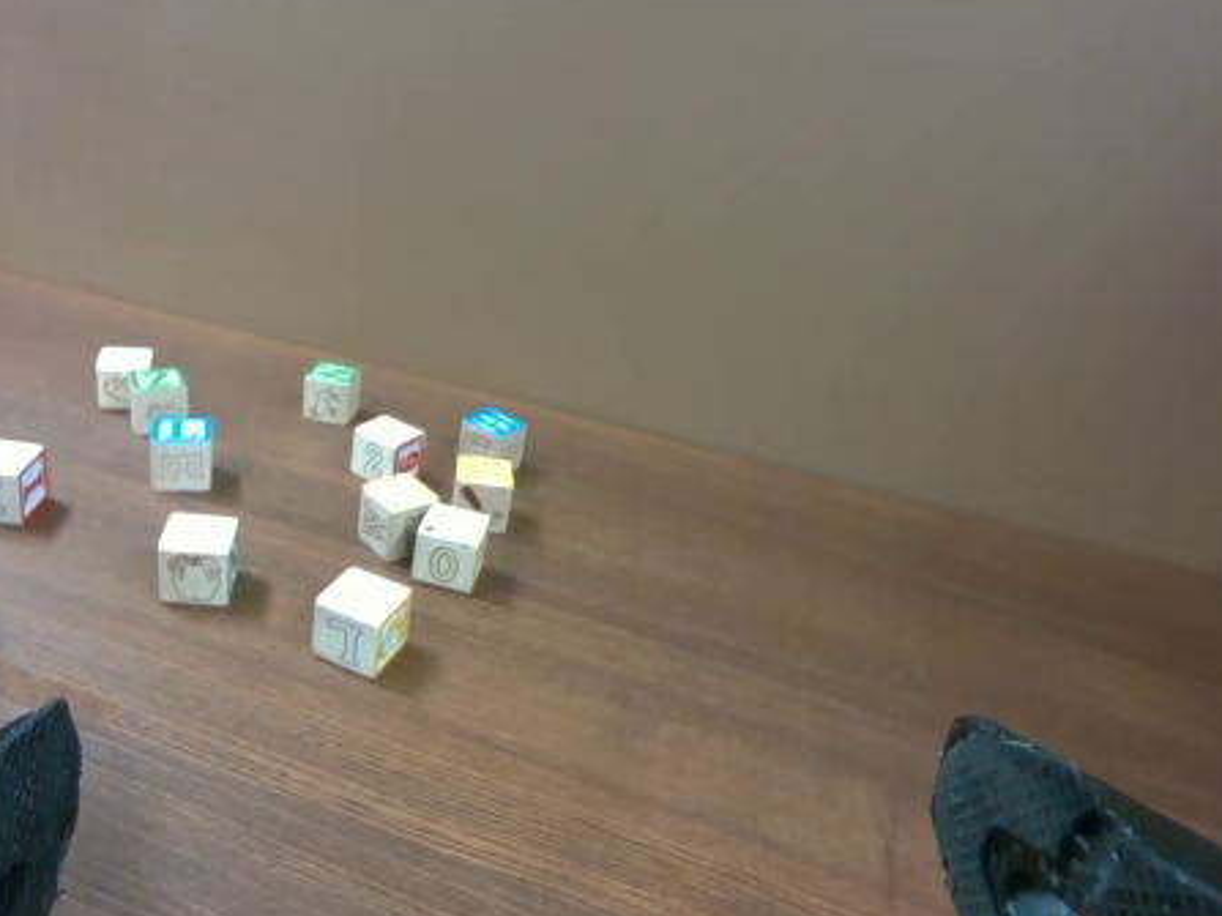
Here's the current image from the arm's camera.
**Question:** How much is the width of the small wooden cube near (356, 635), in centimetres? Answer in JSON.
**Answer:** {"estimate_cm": 4.1}

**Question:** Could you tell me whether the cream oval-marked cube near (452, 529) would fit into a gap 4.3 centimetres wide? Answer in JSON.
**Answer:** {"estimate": true}

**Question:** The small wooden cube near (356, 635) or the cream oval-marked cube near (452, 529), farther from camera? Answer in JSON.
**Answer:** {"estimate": "cream oval-marked cube"}

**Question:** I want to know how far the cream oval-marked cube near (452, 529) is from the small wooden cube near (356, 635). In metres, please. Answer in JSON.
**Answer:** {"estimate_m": 0.082}

